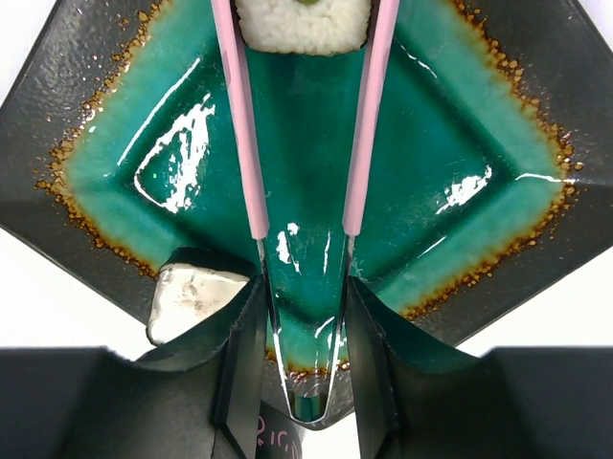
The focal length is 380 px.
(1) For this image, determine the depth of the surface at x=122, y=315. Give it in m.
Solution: 0.20 m
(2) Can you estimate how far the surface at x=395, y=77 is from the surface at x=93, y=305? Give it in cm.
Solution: 19 cm
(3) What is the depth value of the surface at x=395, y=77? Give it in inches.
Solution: 6 in
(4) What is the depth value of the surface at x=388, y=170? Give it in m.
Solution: 0.16 m
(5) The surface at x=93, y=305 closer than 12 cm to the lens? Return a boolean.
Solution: false
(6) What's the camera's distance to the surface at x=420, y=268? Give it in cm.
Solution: 17 cm
